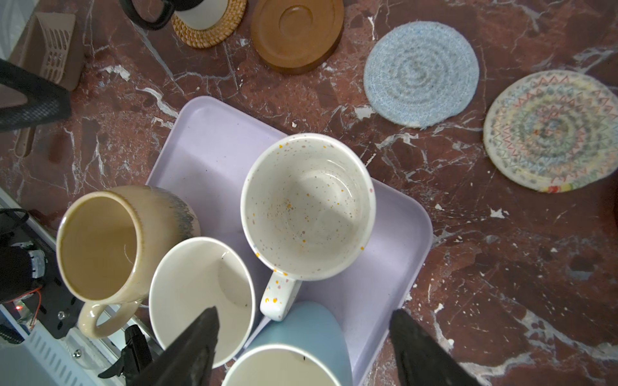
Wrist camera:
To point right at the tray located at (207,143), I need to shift one hundred eleven millimetres to the left and nineteen millimetres up.
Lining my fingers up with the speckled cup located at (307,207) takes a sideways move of ten millimetres to the right.
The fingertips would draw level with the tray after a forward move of two hundred four millimetres.
